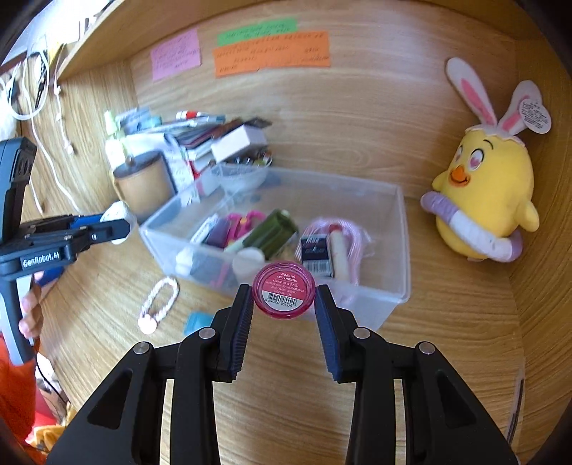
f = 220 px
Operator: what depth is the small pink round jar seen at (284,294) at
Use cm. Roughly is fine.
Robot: Somewhere near 12 cm.
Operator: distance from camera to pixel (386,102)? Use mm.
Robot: Approximately 258 mm.
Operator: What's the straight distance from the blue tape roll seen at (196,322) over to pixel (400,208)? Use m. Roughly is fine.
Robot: Somewhere around 0.22 m.
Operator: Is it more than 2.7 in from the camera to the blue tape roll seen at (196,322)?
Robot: yes
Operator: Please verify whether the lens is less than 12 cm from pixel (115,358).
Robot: no
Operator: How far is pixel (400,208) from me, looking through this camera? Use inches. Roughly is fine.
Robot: Looks like 8 in.
